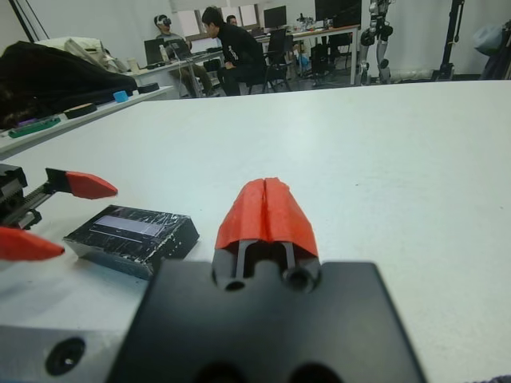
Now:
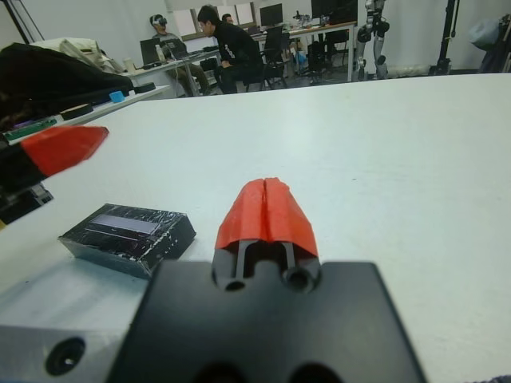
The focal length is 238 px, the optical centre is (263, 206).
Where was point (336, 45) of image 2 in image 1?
[339, 48]
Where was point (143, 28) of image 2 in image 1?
[147, 28]
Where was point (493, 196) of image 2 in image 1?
[494, 204]
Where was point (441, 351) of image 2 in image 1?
[441, 358]
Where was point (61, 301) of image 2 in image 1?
[65, 301]
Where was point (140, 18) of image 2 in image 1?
[144, 18]
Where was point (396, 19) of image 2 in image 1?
[400, 23]
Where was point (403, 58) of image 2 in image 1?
[406, 62]
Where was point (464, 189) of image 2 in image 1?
[465, 196]
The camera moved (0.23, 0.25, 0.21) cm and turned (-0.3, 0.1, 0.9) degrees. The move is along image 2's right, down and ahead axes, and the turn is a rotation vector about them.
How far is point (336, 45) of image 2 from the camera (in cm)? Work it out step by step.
In image 1: (339, 48)
Lens distortion: small
Without the rotation = (339, 48) rotated by (0.3, -0.1, -0.9) degrees = (336, 45)
Parallax in x = 336 - 336 = 0 px, too small to triangulate
Depth by eye ≈ 329.2 cm
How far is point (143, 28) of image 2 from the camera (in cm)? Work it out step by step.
In image 1: (147, 28)
Lens distortion: small
Without the rotation = (147, 28) rotated by (0.3, -0.1, -0.9) degrees = (143, 28)
Parallax in x = 143 - 143 = 0 px, too small to triangulate
Depth by eye ≈ 302.8 cm
